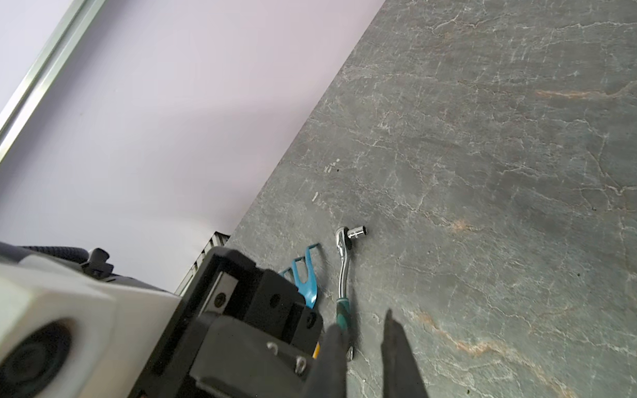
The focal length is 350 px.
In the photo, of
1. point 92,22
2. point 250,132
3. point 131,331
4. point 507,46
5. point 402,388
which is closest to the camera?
point 402,388

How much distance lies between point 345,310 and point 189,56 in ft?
1.553

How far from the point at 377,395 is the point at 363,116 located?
36.8 centimetres

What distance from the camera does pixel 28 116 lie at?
1.831 ft

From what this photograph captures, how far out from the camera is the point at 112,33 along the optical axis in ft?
1.832

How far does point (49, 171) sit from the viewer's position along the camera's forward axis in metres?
0.630

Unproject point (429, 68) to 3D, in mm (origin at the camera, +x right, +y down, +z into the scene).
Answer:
(171, -187, 493)

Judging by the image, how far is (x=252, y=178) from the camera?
0.770 m

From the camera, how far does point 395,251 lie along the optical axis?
1.430 feet

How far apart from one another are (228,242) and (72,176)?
28.6cm

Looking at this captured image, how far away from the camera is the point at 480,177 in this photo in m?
0.379

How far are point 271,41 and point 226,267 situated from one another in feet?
1.869

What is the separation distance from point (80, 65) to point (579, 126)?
0.690 m

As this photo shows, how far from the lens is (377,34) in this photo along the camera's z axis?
624mm

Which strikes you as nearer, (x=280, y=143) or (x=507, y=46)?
(x=507, y=46)

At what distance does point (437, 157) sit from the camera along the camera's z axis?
43.0 cm

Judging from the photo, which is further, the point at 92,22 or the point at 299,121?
the point at 299,121

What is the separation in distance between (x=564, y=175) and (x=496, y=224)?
8.0cm

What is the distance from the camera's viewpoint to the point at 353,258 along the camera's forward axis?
486 mm

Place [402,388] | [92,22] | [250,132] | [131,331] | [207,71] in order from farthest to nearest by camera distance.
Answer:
[250,132] → [207,71] → [92,22] → [131,331] → [402,388]

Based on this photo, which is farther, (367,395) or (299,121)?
(299,121)

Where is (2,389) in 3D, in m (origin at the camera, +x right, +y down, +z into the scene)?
(-0.067, 0.037, 0.090)

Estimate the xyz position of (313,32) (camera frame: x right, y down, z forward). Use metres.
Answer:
(-0.008, -0.313, 0.663)
